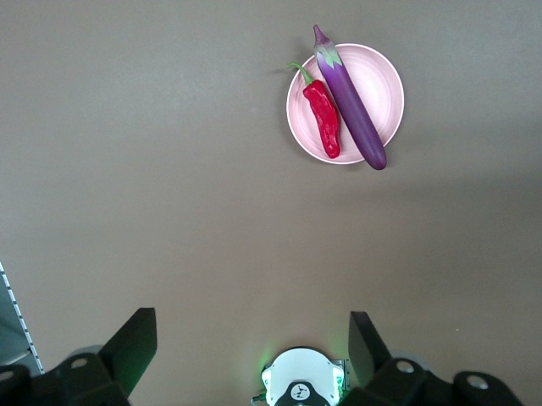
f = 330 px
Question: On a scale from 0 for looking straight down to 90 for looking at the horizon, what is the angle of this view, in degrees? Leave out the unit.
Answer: 17

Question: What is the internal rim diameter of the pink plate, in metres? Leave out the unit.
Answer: 0.187

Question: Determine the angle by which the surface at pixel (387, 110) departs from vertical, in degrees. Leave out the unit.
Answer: 66

